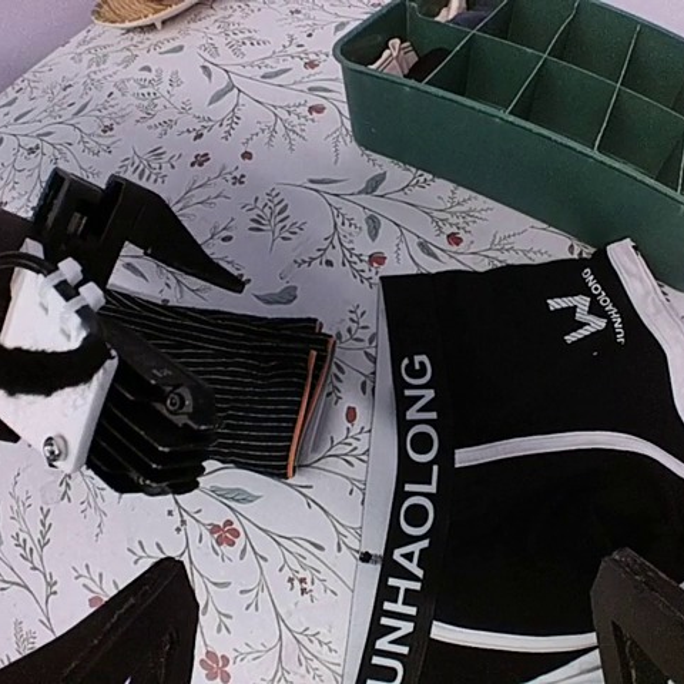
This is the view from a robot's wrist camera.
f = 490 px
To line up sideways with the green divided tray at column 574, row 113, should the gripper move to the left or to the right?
Right.
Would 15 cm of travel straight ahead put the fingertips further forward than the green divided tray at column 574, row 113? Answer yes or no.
No.
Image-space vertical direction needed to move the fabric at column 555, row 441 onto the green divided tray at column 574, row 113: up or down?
Up.
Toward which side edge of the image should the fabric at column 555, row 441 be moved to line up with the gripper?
Left.
